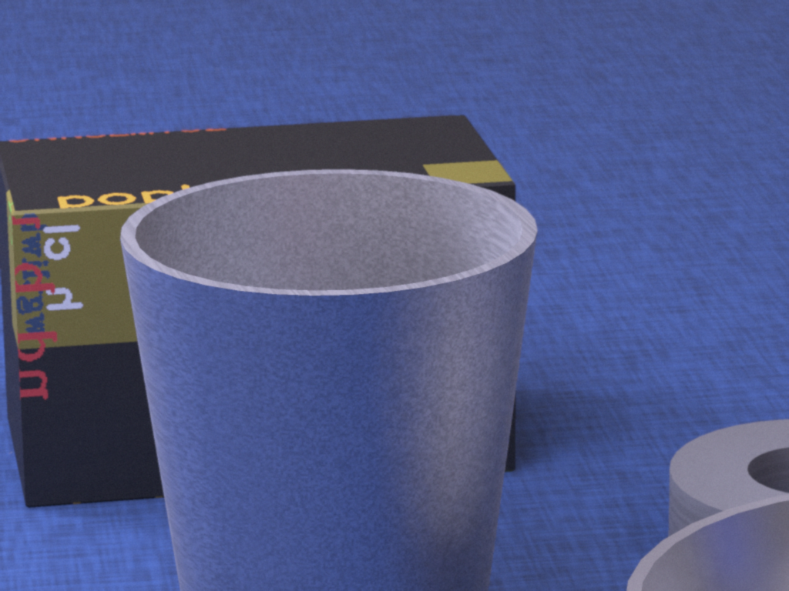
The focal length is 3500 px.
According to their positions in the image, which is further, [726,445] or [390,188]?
[726,445]

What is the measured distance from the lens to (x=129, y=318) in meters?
0.838

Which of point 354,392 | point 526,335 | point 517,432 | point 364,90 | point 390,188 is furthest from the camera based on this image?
point 364,90

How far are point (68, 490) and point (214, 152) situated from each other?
9.2 cm

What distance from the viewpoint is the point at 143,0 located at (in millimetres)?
1338

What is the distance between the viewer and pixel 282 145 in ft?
2.873

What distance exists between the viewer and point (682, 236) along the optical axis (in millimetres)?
1050

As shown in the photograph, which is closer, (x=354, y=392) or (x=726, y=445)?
(x=354, y=392)

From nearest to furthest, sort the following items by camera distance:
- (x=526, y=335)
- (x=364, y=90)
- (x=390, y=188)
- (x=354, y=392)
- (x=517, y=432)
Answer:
1. (x=354, y=392)
2. (x=390, y=188)
3. (x=517, y=432)
4. (x=526, y=335)
5. (x=364, y=90)

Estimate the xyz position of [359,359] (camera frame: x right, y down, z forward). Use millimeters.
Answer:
(-7, 13, 688)

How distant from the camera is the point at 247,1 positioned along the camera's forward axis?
133.4 cm

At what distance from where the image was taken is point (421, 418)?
698 millimetres

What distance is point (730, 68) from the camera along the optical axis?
123.4 cm

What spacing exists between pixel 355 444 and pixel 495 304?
4.0 cm

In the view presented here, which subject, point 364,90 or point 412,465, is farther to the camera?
point 364,90

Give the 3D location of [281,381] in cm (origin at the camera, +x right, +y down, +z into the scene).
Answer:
(-2.2, 1.7, 69.0)

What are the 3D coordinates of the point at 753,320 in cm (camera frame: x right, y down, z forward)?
(10.0, 0.7, 97.6)

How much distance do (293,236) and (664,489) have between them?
0.471 ft

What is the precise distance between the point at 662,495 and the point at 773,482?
0.108ft

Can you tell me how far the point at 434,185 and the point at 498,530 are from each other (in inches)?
4.50

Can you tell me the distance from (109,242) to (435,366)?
0.520 ft

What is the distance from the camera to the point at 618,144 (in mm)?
1144

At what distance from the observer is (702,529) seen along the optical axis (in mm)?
742
